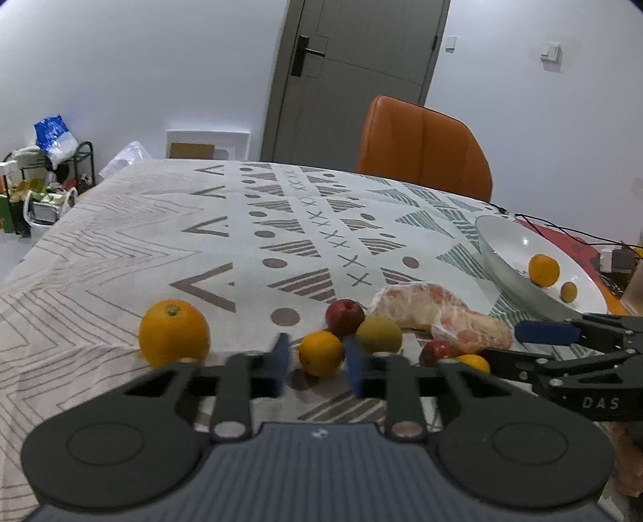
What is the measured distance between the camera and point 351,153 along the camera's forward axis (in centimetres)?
168.5

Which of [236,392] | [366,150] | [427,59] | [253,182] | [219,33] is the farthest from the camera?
[427,59]

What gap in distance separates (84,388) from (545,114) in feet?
4.46

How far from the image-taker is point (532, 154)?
915mm

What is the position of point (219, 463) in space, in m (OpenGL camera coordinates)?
(-0.019, -0.038, -0.045)

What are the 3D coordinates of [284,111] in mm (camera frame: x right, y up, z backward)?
(-196, 799, -1469)

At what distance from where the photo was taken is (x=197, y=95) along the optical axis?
1306 mm

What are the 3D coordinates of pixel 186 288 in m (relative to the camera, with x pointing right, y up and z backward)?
(-0.089, -0.017, -0.185)

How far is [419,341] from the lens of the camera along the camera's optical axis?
7.77 inches

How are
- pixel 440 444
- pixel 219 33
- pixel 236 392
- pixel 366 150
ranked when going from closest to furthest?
1. pixel 440 444
2. pixel 236 392
3. pixel 366 150
4. pixel 219 33

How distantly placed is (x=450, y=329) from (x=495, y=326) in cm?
4.2

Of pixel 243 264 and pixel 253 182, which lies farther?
pixel 253 182

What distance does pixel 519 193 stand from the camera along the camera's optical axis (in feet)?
3.27

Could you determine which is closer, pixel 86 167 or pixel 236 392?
pixel 236 392

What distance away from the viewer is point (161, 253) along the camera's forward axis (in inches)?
8.33

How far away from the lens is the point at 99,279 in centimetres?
17.1

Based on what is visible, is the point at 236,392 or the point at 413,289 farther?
the point at 413,289

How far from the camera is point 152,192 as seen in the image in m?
0.30

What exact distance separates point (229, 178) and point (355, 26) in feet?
4.88

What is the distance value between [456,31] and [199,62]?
1.41 m

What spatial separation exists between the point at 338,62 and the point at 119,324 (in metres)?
1.66

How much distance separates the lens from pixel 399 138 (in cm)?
71.8

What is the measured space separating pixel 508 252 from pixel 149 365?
407 mm
